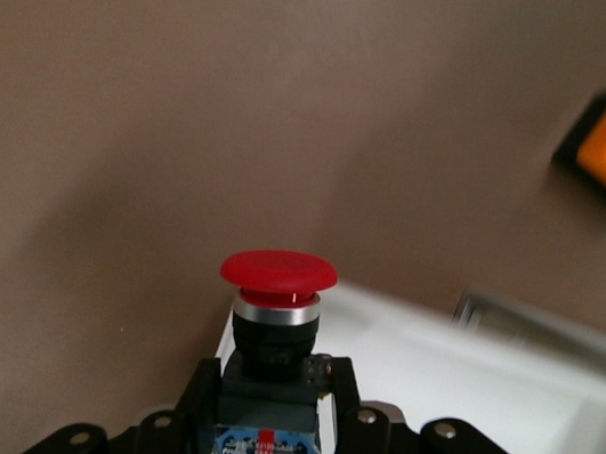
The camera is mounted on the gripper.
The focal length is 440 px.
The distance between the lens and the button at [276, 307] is 13.6 cm.
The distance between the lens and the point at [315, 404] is 14.0 cm.
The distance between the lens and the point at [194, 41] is 34.7 cm.
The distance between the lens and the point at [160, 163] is 35.6 cm.
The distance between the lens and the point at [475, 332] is 39.5 cm.
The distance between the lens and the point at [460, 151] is 37.9 cm.
